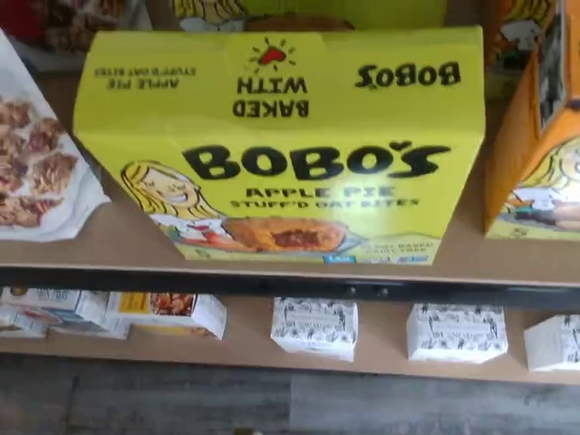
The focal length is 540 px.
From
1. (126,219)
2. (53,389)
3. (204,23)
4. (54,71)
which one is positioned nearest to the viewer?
(204,23)

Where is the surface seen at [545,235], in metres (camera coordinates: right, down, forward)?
(0.141, 0.004, 0.314)

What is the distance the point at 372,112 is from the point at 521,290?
0.197 m

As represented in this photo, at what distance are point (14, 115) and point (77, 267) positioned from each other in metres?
0.120

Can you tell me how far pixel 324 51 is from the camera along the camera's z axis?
0.207m

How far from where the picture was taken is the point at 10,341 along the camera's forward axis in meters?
1.020

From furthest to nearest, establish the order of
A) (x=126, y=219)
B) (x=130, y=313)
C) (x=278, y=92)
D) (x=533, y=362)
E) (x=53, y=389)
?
(x=53, y=389)
(x=533, y=362)
(x=130, y=313)
(x=126, y=219)
(x=278, y=92)

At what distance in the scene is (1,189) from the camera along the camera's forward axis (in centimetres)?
30.7

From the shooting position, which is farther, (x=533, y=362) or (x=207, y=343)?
(x=207, y=343)

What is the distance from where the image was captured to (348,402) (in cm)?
99.5

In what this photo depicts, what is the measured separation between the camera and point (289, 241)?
0.981ft

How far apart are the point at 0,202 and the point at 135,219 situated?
0.079 metres

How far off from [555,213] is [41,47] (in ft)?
1.137

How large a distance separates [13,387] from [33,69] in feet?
2.874

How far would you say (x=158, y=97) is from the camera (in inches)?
8.24

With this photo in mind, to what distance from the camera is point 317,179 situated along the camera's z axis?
22.8 cm

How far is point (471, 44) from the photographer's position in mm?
202

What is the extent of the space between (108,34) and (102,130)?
0.043 metres

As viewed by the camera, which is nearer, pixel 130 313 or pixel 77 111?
pixel 77 111

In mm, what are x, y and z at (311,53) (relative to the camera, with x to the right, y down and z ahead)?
(5, -66, 207)

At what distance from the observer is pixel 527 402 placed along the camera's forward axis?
3.151 feet

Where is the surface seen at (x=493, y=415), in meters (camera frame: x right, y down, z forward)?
(0.341, 0.328, 0.960)
